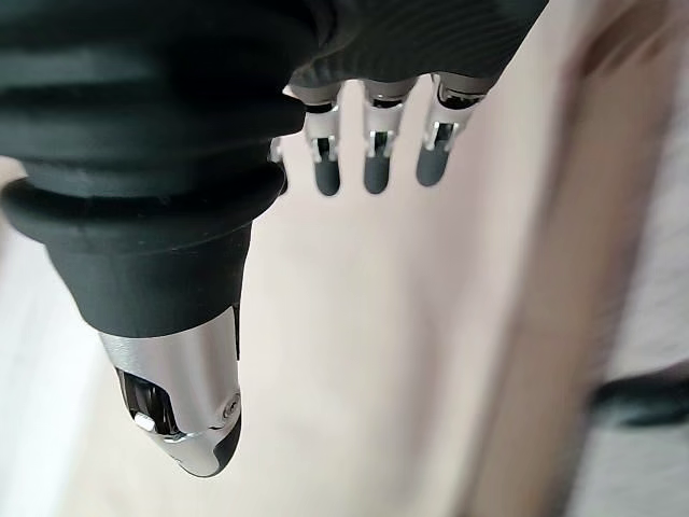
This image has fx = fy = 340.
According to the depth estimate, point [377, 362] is 31.4 centimetres from the camera.
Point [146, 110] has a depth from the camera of 4.1 centimetres.
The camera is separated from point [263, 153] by 6.2 centimetres.
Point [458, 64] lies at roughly 9.6 centimetres from the camera.
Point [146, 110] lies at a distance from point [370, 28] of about 5.6 centimetres.
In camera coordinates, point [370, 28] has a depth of 7.3 centimetres.
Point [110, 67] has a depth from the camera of 3.8 centimetres.
